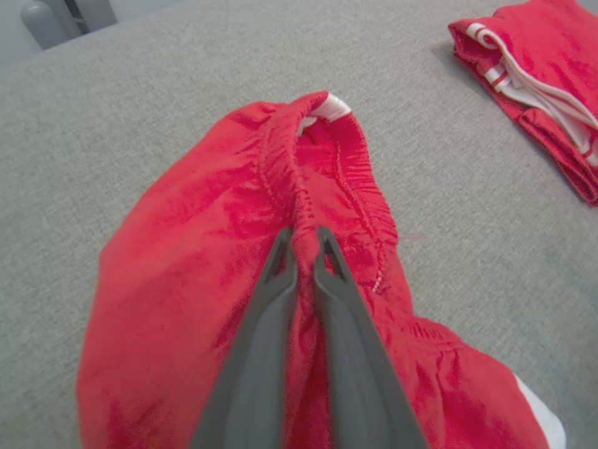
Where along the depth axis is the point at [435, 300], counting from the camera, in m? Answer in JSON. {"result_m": 0.156}
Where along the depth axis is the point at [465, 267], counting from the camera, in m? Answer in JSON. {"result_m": 0.164}
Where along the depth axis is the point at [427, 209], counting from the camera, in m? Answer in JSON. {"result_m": 0.174}
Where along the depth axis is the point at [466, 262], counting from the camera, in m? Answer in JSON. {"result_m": 0.166}
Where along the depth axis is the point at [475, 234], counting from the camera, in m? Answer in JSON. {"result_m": 0.173}
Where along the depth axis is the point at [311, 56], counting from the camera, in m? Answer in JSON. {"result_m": 0.215}
